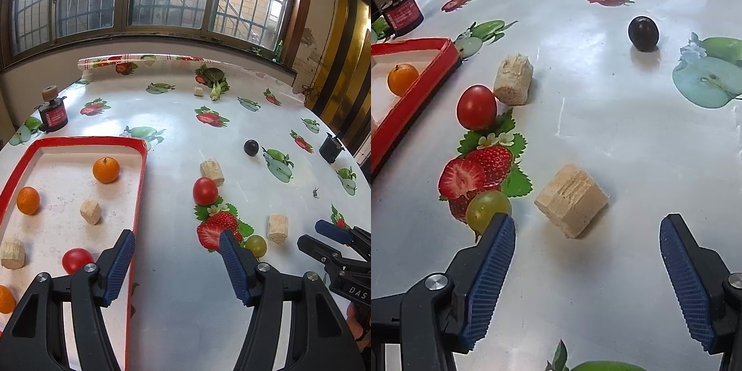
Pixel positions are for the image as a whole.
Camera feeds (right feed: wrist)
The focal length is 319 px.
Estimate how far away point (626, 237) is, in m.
0.161
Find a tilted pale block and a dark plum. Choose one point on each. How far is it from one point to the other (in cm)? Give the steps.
Tilted pale block: pixel (572, 201), depth ~ 15.9 cm
Dark plum: pixel (643, 34), depth ~ 24.3 cm
Gap in the image plane ~ 12.7 cm
Depth gap = 24.3 - 15.9 = 8.4 cm
Straight-line distance = sqrt(gap in the image plane**2 + depth gap**2) = sqrt(12.7**2 + 8.4**2) = 15.2 cm
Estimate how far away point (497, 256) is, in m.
0.097
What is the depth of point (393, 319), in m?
0.063
